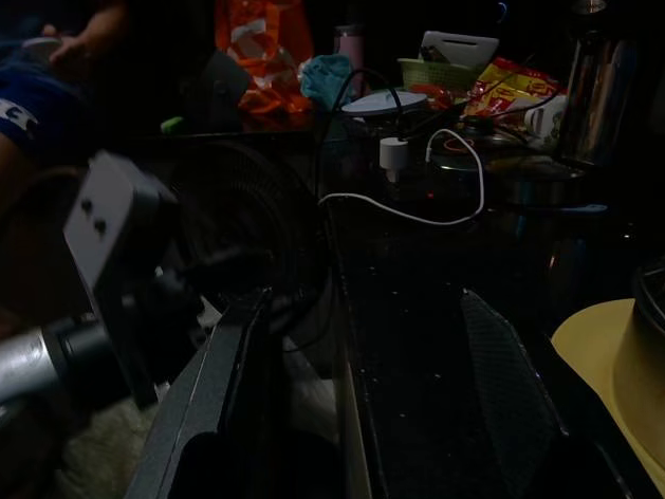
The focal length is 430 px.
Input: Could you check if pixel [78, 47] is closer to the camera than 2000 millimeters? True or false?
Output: True.
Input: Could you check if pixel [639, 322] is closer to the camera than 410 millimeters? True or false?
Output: True.
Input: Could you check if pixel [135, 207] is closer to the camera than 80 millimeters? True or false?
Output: False.
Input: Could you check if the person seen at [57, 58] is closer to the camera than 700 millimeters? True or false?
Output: False.
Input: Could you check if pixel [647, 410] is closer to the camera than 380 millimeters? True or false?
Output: True.
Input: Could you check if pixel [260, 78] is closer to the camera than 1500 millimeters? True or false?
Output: True.
